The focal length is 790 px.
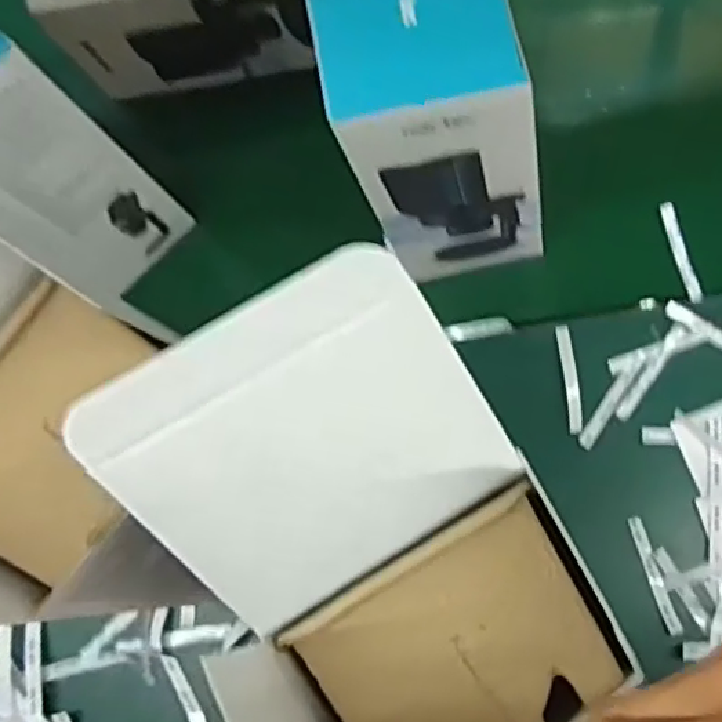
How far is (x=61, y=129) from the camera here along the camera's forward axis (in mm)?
582

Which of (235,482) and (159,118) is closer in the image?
(235,482)

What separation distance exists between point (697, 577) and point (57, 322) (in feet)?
1.46

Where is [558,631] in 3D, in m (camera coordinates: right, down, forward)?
(0.095, 0.131, 0.363)

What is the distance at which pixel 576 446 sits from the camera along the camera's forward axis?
0.59m

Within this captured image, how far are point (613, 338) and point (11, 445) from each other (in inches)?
16.11

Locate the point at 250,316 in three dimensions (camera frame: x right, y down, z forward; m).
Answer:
(-0.038, -0.016, 0.325)

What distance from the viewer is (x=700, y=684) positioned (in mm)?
186

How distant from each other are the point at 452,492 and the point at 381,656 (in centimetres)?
8.5

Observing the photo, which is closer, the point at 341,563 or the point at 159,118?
the point at 341,563

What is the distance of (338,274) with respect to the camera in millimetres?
324

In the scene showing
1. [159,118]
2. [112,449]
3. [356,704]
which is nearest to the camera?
[112,449]

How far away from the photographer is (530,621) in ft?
1.20

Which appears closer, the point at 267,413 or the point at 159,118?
the point at 267,413

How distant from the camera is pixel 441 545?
380 millimetres

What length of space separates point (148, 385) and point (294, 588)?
117 mm

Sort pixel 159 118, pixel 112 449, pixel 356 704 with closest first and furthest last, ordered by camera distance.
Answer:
pixel 112 449
pixel 356 704
pixel 159 118

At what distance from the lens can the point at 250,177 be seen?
846 millimetres

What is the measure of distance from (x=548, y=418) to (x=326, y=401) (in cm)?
30.5

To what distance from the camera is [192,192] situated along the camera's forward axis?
851 mm

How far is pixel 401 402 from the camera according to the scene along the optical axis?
0.36 m

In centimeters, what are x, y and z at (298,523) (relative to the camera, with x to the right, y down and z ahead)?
(-2.4, 7.5, 37.2)
